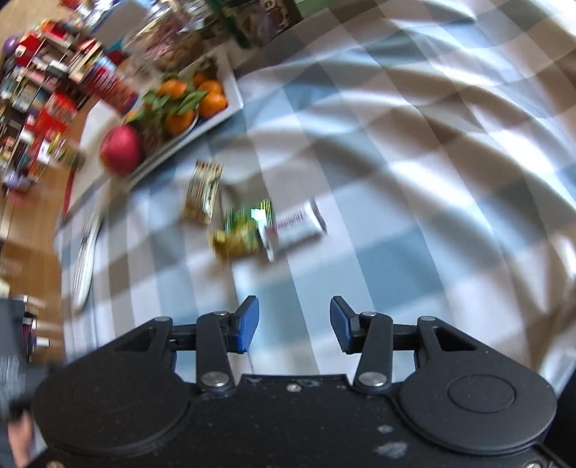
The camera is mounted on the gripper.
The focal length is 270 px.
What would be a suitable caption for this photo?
A black gripper reaches toward a few small wrapped items on a table, with a tray of fruit nearby.
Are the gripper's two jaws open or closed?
The gripper's jaws are open, with a gap between them.
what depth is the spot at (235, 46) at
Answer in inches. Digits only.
15.6
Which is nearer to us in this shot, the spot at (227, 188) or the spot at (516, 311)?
spot at (516, 311)
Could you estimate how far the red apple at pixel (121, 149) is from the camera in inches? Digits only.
12.1
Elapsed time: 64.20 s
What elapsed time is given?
The elapsed time given is 64.20 s.
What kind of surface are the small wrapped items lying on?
A striped blue, grey and white cloth
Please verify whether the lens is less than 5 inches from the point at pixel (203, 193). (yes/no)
No.
